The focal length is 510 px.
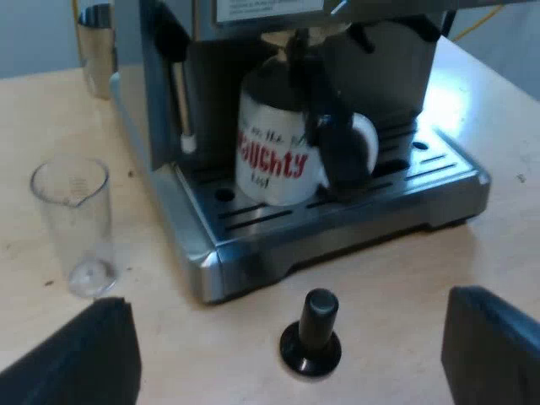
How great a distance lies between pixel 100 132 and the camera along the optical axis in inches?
23.26

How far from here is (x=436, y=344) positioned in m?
0.433

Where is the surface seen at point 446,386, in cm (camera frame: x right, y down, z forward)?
(13.4, 13.5, 40.6)

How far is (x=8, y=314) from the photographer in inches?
16.24

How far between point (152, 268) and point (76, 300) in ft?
0.220

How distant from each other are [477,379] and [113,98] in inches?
20.98

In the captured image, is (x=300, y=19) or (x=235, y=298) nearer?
(x=300, y=19)

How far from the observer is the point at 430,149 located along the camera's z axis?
0.538 metres

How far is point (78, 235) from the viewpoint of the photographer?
372mm

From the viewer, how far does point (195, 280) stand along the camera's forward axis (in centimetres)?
41.5

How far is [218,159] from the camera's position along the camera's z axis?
488 millimetres

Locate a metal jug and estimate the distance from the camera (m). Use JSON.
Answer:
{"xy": [97, 43], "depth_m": 0.582}

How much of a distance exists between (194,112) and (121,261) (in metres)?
0.148

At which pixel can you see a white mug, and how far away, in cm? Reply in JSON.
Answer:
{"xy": [275, 156], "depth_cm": 41.2}

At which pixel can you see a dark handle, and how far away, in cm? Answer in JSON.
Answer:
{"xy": [333, 140], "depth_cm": 29.4}

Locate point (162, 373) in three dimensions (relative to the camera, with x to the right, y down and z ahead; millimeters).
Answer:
(-87, 120, 390)

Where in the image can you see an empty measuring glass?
(73, 224)

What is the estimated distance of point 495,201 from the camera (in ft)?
1.887

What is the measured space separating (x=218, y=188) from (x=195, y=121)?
0.063 m

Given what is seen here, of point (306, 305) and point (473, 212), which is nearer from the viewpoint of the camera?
point (306, 305)

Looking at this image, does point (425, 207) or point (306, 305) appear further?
point (425, 207)

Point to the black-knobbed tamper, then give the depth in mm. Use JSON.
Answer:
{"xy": [311, 333], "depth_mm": 380}
